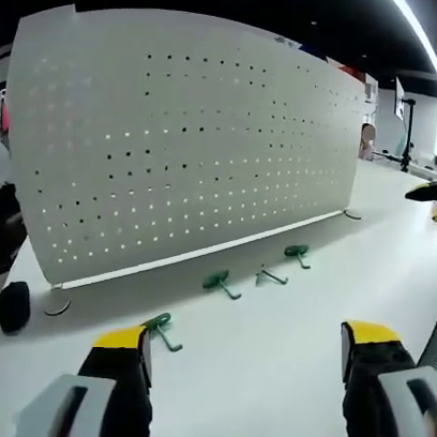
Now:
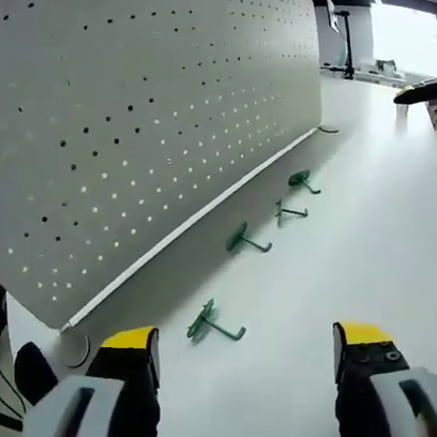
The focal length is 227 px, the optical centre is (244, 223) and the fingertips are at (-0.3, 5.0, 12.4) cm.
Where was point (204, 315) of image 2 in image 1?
[158, 323]
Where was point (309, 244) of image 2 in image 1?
[272, 306]
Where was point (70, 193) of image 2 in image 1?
[102, 192]
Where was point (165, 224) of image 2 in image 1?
[166, 248]
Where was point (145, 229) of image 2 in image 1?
[148, 245]
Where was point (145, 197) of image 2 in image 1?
[157, 221]
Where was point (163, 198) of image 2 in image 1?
[171, 227]
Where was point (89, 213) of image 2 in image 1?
[111, 214]
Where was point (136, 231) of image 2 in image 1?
[141, 244]
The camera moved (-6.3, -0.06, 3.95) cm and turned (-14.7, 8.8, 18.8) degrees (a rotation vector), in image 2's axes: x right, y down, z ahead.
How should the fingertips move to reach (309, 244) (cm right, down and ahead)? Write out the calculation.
Same point in image 1: (272, 306)
Lens distortion: small
Without the rotation = (272, 306) rotated by (14.7, -8.8, -18.8) degrees = (251, 238)
Shift in x = 251 − 309 = -58 px
Pixels from centre = 251 − 244 = 7 px
Depth = (focal length × move right − pixels from centre × move ahead) / shift = (227 × (-6.3) − 7 × 3.95) / (-58) = (-1430.1 − 27.65) / (-58) = -1457.75 / (-58) = 25.1 cm
Right of the camera ≈ 7.4 cm
Down from the camera ≈ 2.5 cm
From the fingertips = (right, down, depth) − fingertips = (7.4, 2.5, 25.1) − (-0.3, 5.0, 12.4) = (7.7, -2.5, 12.7) cm
Would the fingertips close on that exact spot? no
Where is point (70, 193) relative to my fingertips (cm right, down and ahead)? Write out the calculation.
Same point in image 1: (102, 192)
Lens distortion: too large to triangulate
Depth by eye ≈ 16.9 cm
Right of the camera ≈ -16.7 cm
Down from the camera ≈ -2.8 cm
From the fingertips = (right, down, depth) − fingertips = (-16.7, -2.8, 16.9) − (-0.3, 5.0, 12.4) = (-16.4, -7.8, 4.5) cm
Would the fingertips close on that exact spot? no
